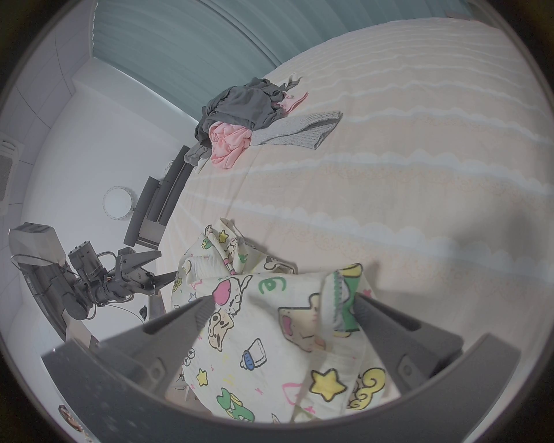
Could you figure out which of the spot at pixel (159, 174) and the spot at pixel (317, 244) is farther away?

The more distant is the spot at pixel (159, 174).

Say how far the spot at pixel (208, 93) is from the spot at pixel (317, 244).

210.7 centimeters

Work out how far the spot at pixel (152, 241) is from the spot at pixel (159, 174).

About 105.0 centimeters.

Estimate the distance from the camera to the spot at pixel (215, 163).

It's about 39.8 centimeters away.

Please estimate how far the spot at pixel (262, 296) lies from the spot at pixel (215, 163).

Roughly 40.8 centimeters in a straight line.

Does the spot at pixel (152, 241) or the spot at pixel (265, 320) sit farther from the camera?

The spot at pixel (152, 241), it's more distant.

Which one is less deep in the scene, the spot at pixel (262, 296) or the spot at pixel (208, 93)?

The spot at pixel (262, 296).

